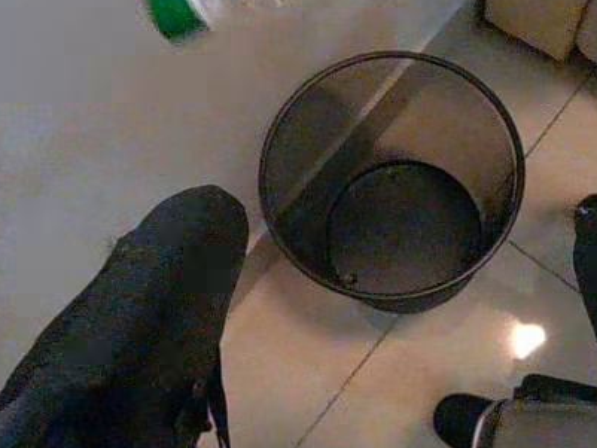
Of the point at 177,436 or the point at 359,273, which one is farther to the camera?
the point at 359,273

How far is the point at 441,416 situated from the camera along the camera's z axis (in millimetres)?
726

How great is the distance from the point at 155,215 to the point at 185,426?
0.094 feet

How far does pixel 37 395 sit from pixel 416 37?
718 mm

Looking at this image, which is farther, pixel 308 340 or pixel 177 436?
pixel 308 340

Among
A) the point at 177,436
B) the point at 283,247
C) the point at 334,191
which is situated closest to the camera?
the point at 177,436

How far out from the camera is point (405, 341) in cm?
76.2

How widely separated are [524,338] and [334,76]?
395mm

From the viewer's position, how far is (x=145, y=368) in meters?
0.068

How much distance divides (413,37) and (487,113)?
5.03 inches

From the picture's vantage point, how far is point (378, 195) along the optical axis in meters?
0.804

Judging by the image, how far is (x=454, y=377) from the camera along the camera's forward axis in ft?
2.436

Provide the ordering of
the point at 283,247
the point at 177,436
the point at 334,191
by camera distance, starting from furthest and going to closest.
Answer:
the point at 334,191 → the point at 283,247 → the point at 177,436

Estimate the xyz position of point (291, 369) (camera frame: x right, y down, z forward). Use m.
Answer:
(-0.008, 0.181, 0.781)

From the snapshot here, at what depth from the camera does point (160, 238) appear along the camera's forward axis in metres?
0.081

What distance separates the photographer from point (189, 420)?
82 millimetres

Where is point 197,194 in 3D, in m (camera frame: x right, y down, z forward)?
(-0.015, -0.005, 0.095)

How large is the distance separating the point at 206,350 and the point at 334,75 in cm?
56.3

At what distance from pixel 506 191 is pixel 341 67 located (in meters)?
0.250

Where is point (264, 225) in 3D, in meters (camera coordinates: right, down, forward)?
(-0.040, 0.002, 0.738)

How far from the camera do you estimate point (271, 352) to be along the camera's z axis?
79.0 centimetres

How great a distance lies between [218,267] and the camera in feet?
0.300
